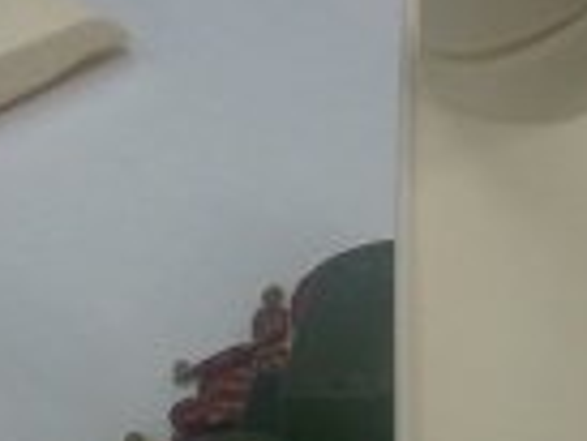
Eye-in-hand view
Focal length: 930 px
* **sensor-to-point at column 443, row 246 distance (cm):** 8.5
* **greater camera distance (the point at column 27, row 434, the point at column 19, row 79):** point at column 19, row 79
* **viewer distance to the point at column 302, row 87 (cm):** 29.5
